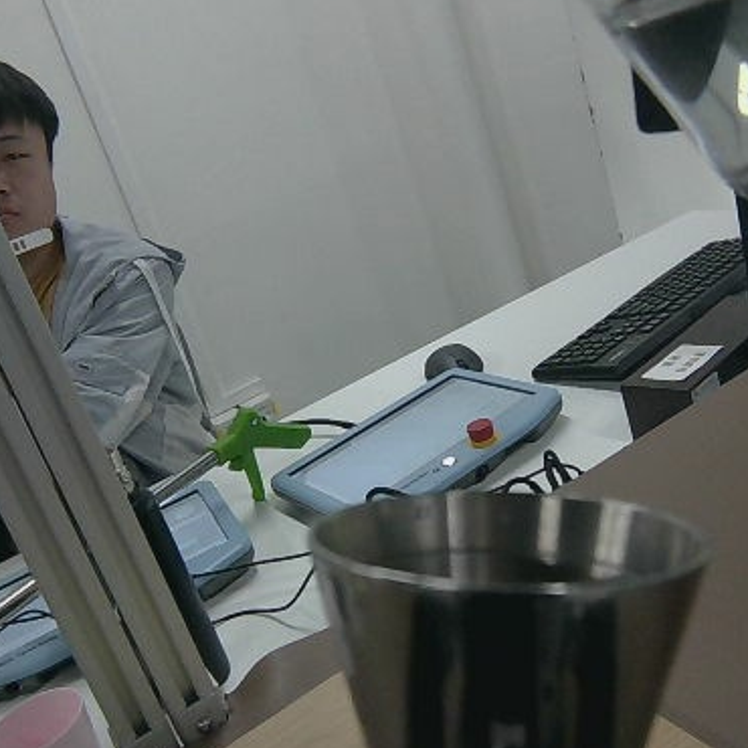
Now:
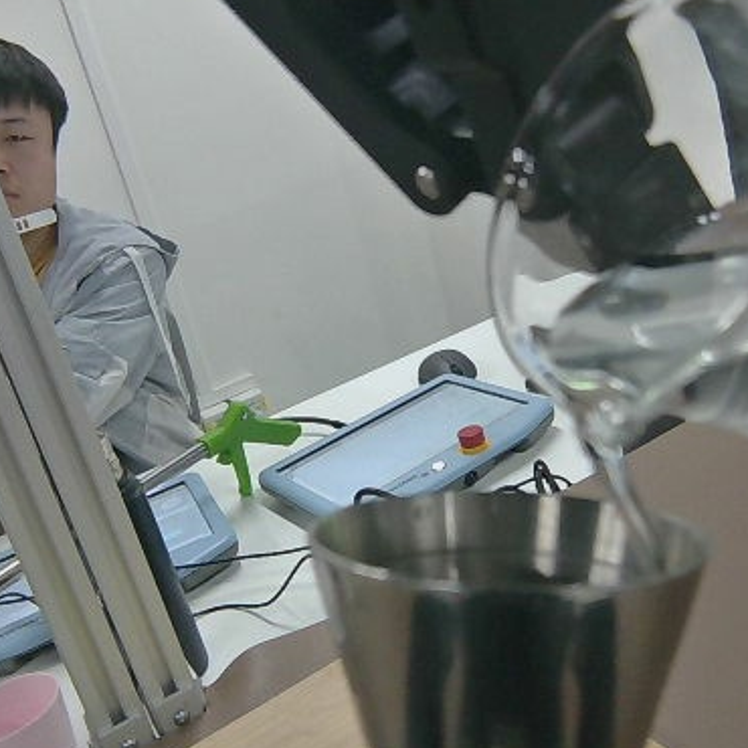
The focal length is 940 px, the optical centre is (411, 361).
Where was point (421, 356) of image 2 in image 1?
[427, 352]
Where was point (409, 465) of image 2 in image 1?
[420, 462]
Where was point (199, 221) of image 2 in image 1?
[199, 229]
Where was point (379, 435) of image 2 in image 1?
[388, 434]
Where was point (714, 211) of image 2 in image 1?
moved
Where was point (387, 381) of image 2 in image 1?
[394, 378]
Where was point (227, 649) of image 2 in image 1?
[247, 655]
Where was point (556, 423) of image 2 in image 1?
[565, 411]
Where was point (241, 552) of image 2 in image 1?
[257, 558]
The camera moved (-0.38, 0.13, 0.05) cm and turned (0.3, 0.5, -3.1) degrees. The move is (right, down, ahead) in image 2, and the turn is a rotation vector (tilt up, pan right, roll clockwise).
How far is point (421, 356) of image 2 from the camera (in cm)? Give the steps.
Match in image 1: (427, 352)
Lens distortion: small
Without the rotation = (427, 352) rotated by (-0.3, -0.5, 3.1) degrees = (419, 358)
Parallax in x = 419 - 421 = -2 px, too small to triangulate
Depth ~ 141.8 cm
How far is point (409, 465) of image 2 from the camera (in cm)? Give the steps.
Match in image 1: (420, 462)
Lens distortion: small
Without the rotation = (420, 462) rotated by (-0.3, -0.5, 3.1) degrees = (406, 467)
Parallax in x = 406 - 409 = -3 px, too small to triangulate
Depth ~ 102.0 cm
